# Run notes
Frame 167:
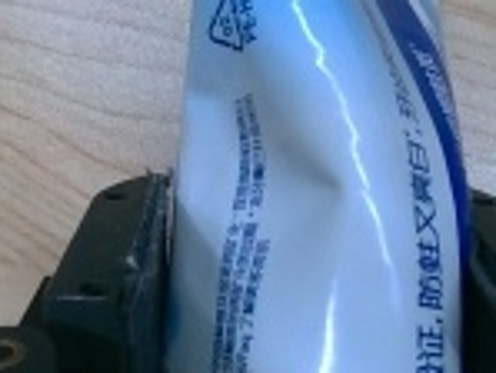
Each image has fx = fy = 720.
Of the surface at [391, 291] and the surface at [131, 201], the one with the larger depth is the surface at [131, 201].
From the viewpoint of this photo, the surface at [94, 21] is 13cm away.
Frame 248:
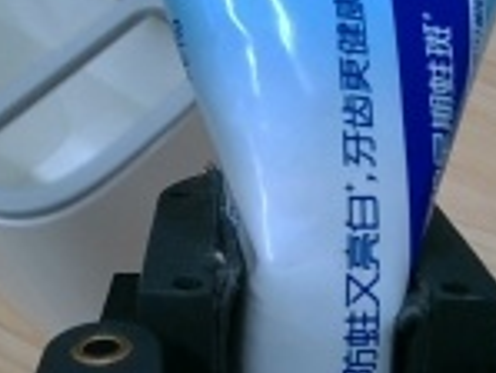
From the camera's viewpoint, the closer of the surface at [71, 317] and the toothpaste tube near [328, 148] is the toothpaste tube near [328, 148].
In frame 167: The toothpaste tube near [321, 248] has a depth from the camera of 8cm.
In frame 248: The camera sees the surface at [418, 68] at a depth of 8cm.
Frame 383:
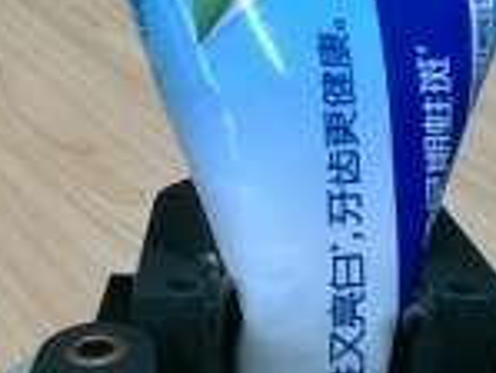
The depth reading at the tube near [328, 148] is 8cm.
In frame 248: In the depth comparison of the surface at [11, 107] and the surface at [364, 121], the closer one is the surface at [364, 121].
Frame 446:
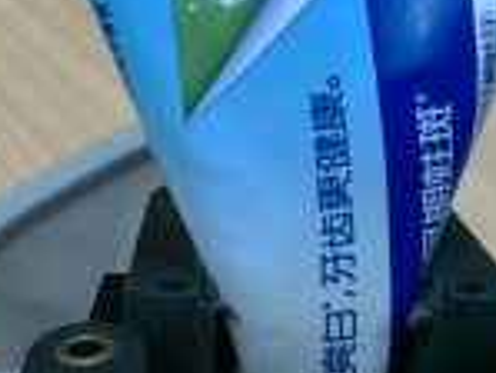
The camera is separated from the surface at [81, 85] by 30cm.
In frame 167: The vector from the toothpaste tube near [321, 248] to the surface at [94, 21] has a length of 7cm.
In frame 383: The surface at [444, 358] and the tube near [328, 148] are 3cm apart.
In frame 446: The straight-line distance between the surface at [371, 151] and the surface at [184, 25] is 2cm.
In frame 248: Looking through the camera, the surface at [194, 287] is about 8cm away.
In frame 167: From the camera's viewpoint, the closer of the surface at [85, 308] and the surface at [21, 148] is the surface at [85, 308].
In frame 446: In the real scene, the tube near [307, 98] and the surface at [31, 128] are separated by 24cm, point to point.
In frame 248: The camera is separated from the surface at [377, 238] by 8cm.
